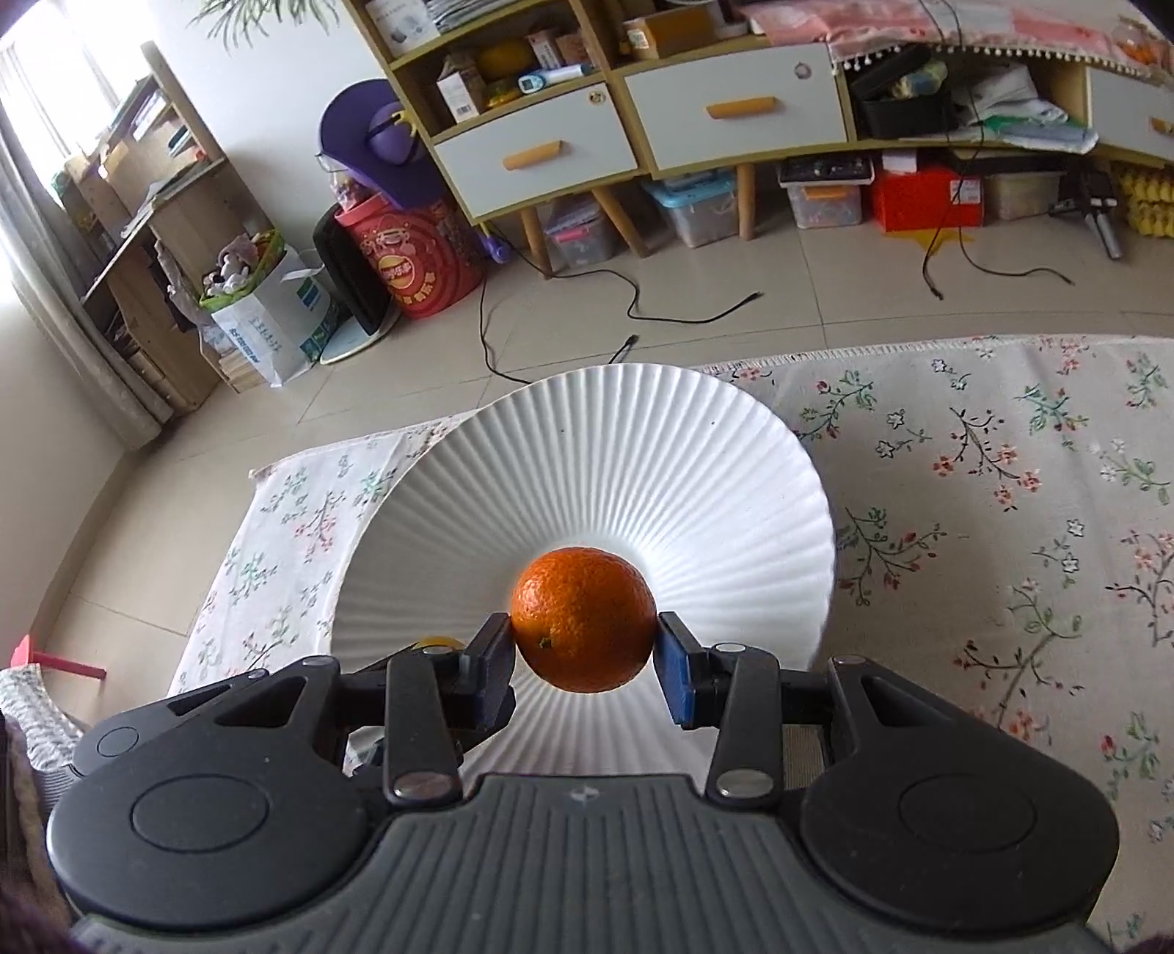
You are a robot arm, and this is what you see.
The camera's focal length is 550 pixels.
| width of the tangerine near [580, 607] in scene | 1.4 inches |
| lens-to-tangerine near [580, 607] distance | 4.9 inches |
